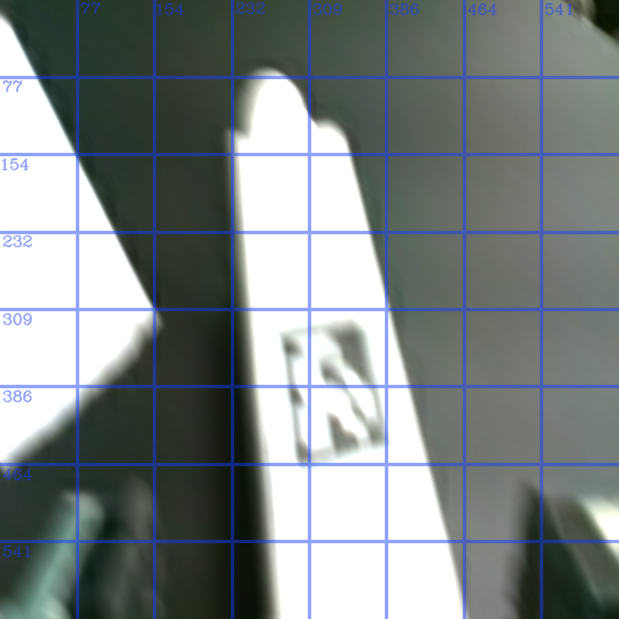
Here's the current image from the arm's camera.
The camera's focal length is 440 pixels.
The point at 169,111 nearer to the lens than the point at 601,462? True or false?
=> false
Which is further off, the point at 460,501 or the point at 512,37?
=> the point at 512,37
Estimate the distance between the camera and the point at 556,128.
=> 19.2 centimeters
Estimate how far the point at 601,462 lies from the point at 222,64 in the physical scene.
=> 16.3 centimeters
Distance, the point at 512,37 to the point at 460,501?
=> 16.3 centimeters
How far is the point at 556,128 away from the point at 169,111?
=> 16.5 centimeters
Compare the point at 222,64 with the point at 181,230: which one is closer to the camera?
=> the point at 181,230
